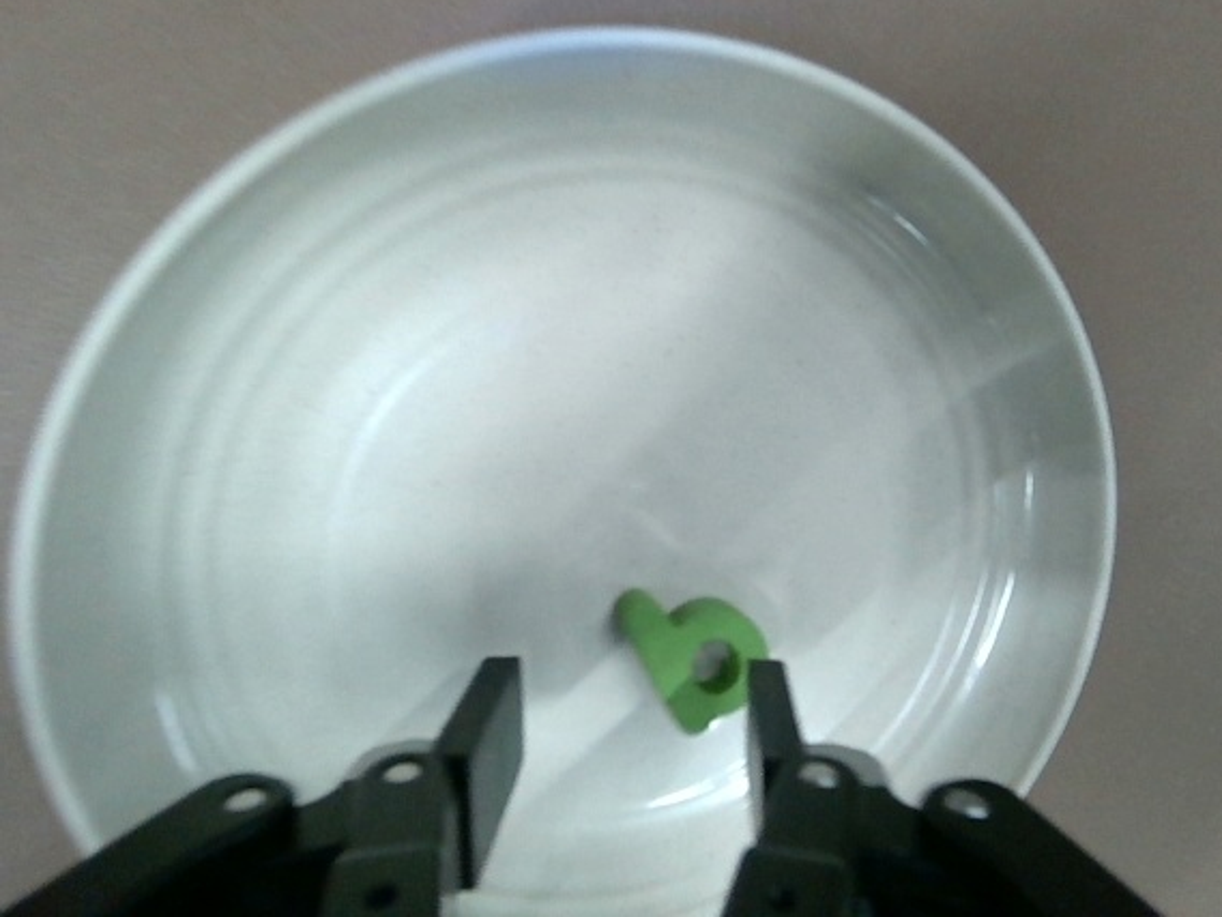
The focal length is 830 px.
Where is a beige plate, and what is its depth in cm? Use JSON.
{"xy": [428, 314], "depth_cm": 14.7}
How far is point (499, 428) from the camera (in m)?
0.156
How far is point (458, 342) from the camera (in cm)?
15.0
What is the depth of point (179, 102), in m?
0.139
